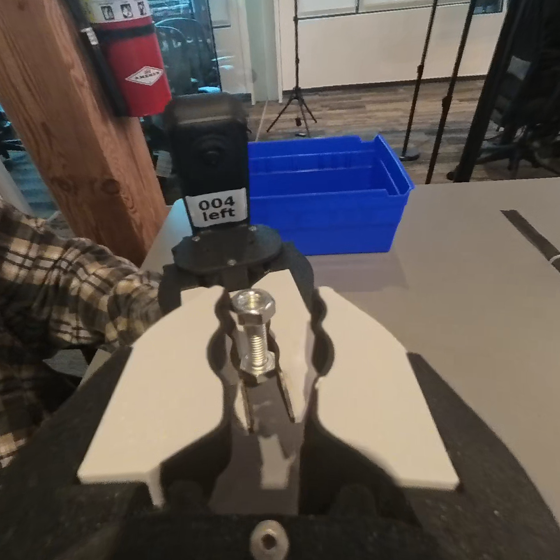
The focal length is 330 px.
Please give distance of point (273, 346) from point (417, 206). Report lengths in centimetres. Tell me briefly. Straight-line distance, point (273, 346) to point (417, 206): 53.2 centimetres.
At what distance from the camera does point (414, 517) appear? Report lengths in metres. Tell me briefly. From the viewpoint of this photo, point (414, 517) is 0.053 metres away.
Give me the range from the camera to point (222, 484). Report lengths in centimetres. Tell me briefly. In camera coordinates, point (222, 484) has a depth of 25.8 centimetres.
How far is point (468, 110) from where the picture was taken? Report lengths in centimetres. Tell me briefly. Relative to the camera, point (468, 110) sits at a depth of 370.1 centimetres.
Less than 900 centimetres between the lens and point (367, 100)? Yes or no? yes
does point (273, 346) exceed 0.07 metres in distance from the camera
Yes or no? yes
